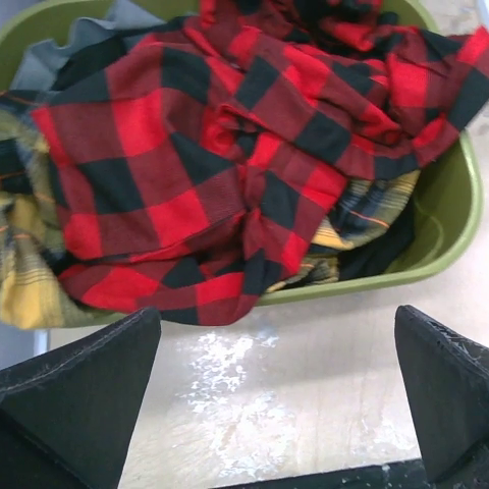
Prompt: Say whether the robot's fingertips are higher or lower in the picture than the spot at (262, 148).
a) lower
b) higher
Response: a

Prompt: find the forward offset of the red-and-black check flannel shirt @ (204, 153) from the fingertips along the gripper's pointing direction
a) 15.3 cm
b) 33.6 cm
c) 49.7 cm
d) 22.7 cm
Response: a

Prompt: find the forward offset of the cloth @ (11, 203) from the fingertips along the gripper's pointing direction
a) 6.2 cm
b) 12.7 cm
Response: b

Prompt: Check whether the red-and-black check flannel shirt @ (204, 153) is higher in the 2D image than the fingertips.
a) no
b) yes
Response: b

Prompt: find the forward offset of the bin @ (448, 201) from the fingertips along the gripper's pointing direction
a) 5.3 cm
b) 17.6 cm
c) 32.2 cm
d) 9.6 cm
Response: b

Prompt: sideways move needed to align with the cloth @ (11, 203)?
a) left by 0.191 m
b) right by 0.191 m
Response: a

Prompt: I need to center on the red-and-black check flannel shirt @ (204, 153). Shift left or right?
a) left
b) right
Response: a

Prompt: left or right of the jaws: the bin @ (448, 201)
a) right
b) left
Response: a

